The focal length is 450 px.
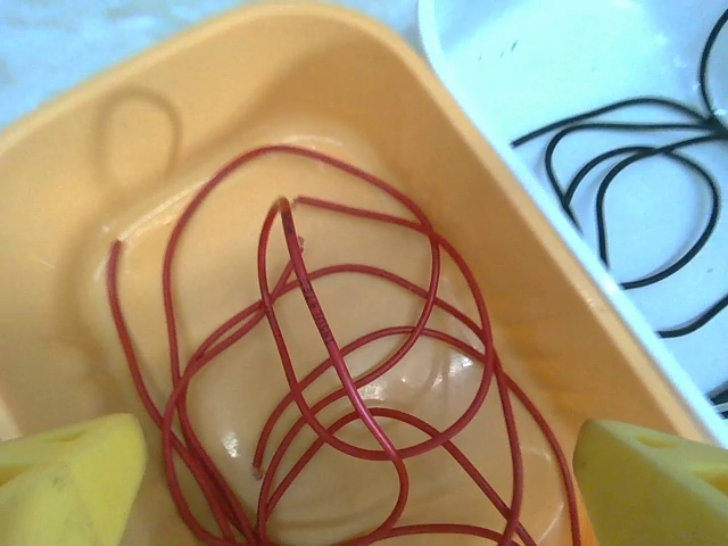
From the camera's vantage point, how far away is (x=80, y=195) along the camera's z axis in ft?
0.53

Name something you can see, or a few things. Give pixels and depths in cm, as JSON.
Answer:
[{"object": "orange bowl", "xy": [478, 193], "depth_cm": 15.2}]

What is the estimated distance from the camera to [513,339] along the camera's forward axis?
0.610ft

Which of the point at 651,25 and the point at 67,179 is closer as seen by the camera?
the point at 67,179

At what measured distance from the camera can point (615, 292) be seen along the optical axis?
13.7 cm

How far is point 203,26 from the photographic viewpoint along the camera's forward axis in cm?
14.3

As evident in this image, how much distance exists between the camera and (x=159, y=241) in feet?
0.63

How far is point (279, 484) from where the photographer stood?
178 millimetres

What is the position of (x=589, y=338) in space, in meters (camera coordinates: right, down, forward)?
(0.075, 0.020, 0.143)

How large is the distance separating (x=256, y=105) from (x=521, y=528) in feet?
0.67

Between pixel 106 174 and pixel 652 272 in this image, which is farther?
pixel 652 272

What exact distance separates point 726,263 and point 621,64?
0.11 meters

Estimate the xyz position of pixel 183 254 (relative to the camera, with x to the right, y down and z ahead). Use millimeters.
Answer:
(-74, -10, 191)

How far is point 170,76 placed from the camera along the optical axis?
147mm

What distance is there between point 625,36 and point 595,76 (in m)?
0.03

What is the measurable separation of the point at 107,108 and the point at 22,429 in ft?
0.33

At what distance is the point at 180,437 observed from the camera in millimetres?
177

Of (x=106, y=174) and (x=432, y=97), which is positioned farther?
(x=106, y=174)
